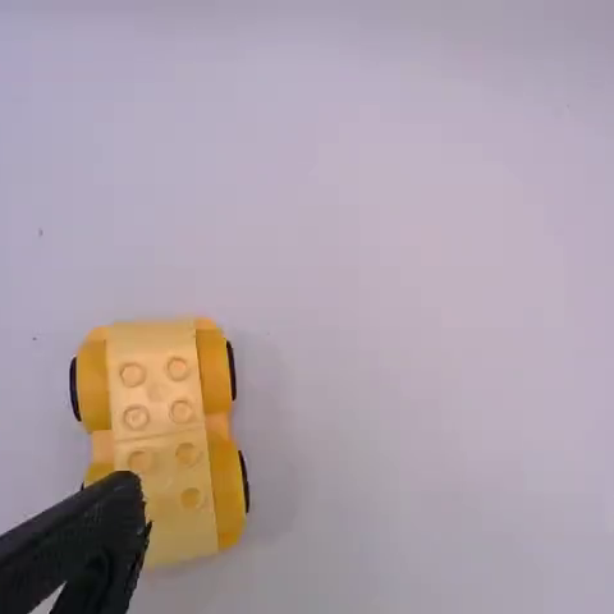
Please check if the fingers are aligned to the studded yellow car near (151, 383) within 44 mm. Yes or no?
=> no
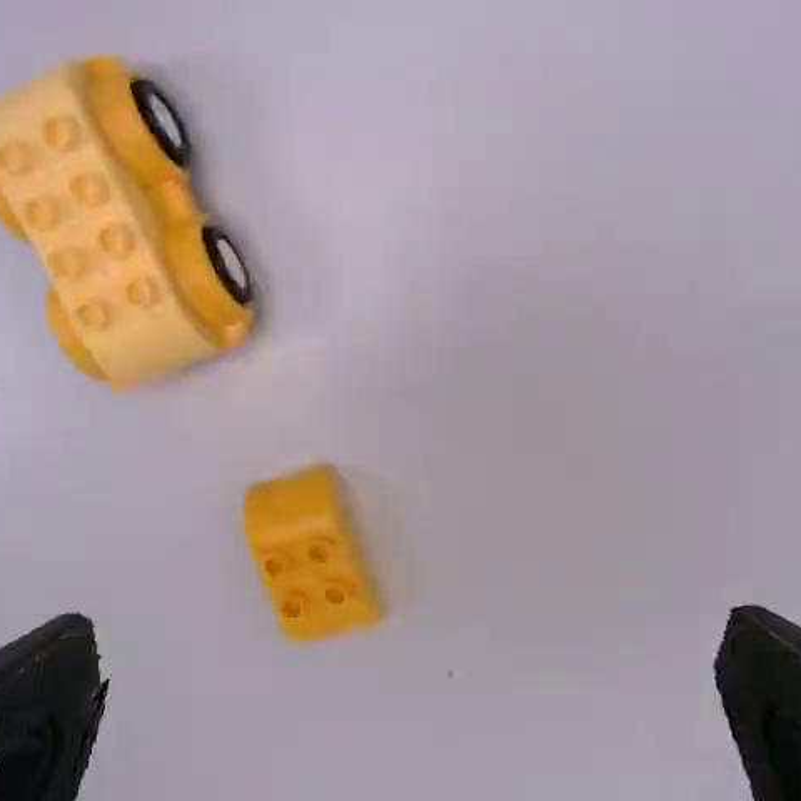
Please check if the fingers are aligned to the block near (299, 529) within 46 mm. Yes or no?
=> no
